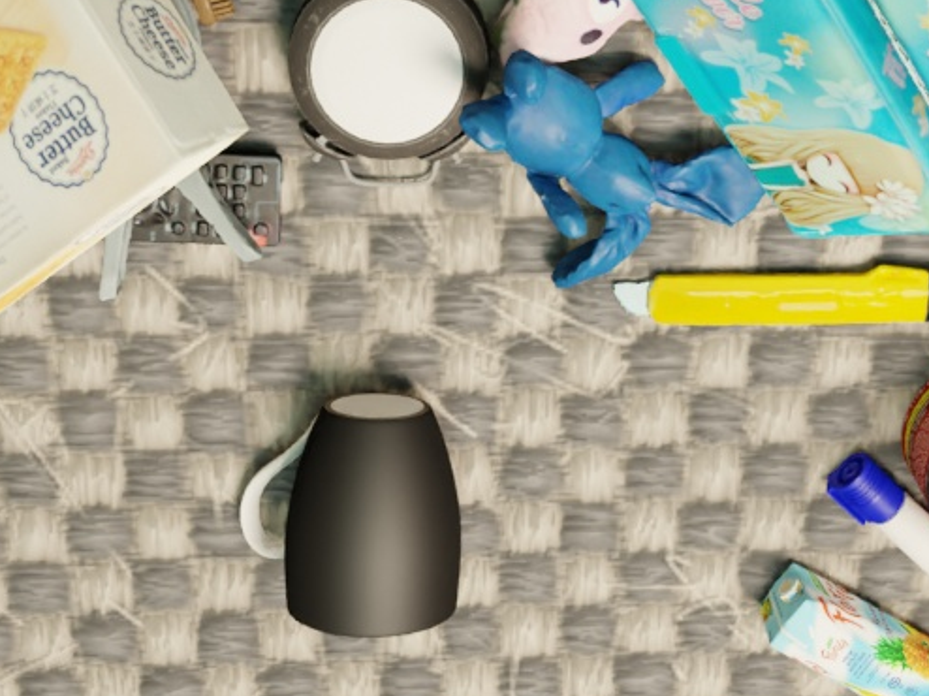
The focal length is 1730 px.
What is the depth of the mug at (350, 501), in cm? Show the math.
Endpoints: (357, 392), (357, 639)
True size ≈ 12.0 cm
Size in the image = 639 - 392 = 247 px
Depth = focal length × true size / size in the image = 1730 × 12.0 / 247 = 84.0 cm
